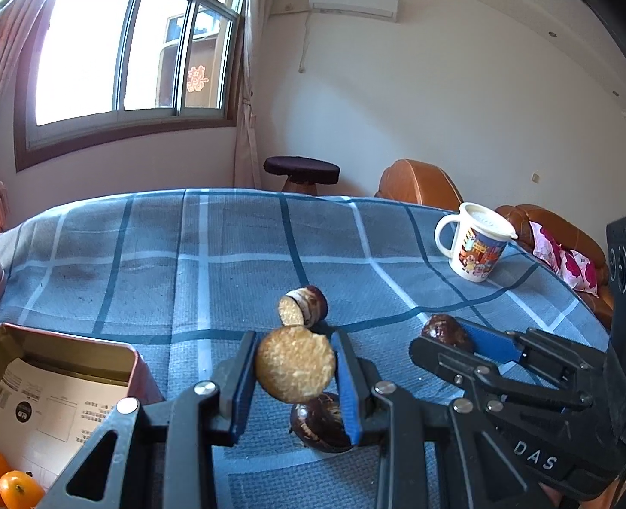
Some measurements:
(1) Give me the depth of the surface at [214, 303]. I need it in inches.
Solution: 8.5 inches
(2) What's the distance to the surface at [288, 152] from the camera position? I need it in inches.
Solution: 93.8 inches
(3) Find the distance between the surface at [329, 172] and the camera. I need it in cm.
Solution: 195.0 centimeters
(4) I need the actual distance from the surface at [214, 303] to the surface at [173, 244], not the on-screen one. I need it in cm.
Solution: 10.2 centimeters
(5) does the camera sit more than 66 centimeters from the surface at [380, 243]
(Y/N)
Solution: N
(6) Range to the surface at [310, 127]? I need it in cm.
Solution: 224.3 centimeters
